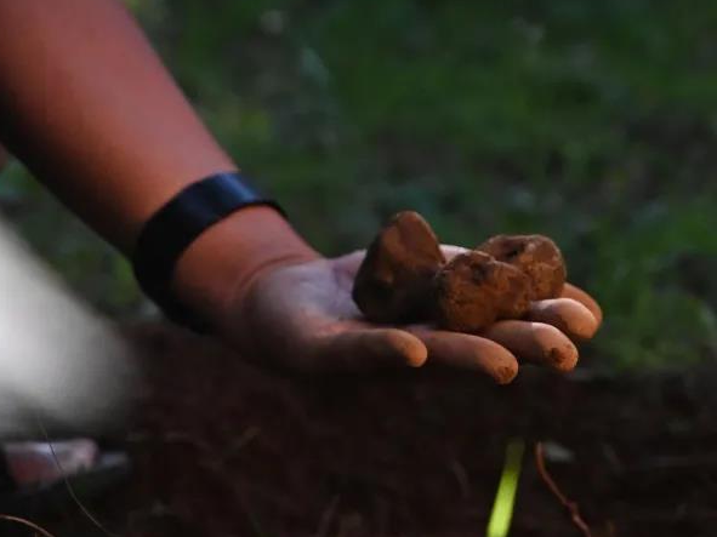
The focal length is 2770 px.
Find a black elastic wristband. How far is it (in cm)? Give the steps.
Pixel: (186, 234)
Opposite edges: (146, 295), (232, 173)
Size in the image = √((232 - 146)² + (295 - 173)²) = 149 px
Actual size ≈ 6.7 cm
Depth = focal length · actual size / size in the image = 2770 · 6.7 / 149 = 124.6 cm
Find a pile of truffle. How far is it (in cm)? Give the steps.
Pixel: (455, 280)
Opposite edges: (358, 276), (565, 280)
Size in the image = √((565 - 358)² + (280 - 276)²) = 207 px
Actual size ≈ 8.7 cm
Depth = focal length · actual size / size in the image = 2770 · 8.7 / 207 = 116.4 cm
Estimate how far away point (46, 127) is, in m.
1.255
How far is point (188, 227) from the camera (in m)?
1.234
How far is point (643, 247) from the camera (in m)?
1.695
